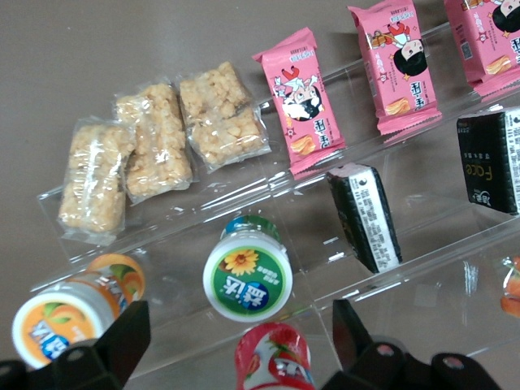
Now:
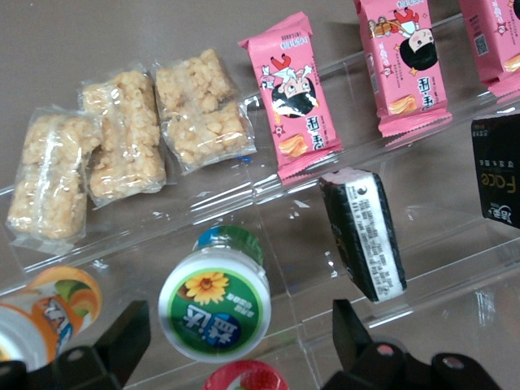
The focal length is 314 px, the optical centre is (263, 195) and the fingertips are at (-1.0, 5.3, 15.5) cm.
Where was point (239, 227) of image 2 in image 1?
[258, 217]
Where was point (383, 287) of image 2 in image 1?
[383, 261]
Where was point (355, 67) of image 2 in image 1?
[355, 72]
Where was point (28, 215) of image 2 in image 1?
[76, 212]
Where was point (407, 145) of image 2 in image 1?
[402, 142]
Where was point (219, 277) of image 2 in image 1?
[251, 253]
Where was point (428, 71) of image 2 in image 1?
[419, 76]
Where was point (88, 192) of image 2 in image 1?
[126, 190]
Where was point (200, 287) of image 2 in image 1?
[236, 261]
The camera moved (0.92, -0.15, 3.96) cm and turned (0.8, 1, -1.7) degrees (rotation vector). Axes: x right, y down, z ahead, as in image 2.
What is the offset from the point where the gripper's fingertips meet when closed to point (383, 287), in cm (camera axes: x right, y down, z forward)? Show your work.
Match in image 1: (383, 261)
Lens distortion: small
Without the rotation = (383, 261) rotated by (-0.8, -1, 1.7) degrees = (375, 269)
Parallax in y = 269 - 287 = -18 px
Pixels from centre = 269 - 195 = 74 px
Depth = (focal length * move down - pixels from centre * move ahead) / parallax = (314 * (-0.15) - 74 * 3.96) / (-18) = (-47.1 - 293.04) / (-18) = -340.14 / (-18) = 18.9 cm
Right of the camera = (x - centre x) * depth / focal length = (383 - 263) * 18.9 / 314 = 7.2 cm
Down from the camera = (y - centre y) * depth / focal length = (287 - 195) * 18.9 / 314 = 5.5 cm
Offset = (right, down, depth) - fingertips = (7.2, 5.5, 18.9) - (-1.0, 5.3, 15.5) = (8.2, 0.2, 3.4) cm
If I closed now, would that point be between the fingertips? no
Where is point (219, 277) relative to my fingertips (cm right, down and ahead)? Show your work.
Match in image 1: (251, 253)
Lens distortion: small
Without the rotation = (251, 253) rotated by (-0.8, -1, 1.7) degrees = (244, 257)
Parallax in x = 244 - 219 = 25 px
Pixels from centre = 244 - 263 = -19 px
Depth = (focal length * move right - pixels from centre * move ahead) / parallax = (314 * 0.92 - (-19) * 3.96) / 25 = (288.88 - (-75.24)) / 25 = 364.12 / 25 = 14.6 cm
Right of the camera = (x - centre x) * depth / focal length = (219 - 263) * 14.6 / 314 = -2.0 cm
Down from the camera = (y - centre y) * depth / focal length = (277 - 195) * 14.6 / 314 = 3.8 cm
Offset = (right, down, depth) - fingertips = (-2.0, 3.8, 14.6) - (-1.0, 5.3, 15.5) = (-1.0, -1.5, -0.9) cm
If I closed now, would that point be between the fingertips? maybe
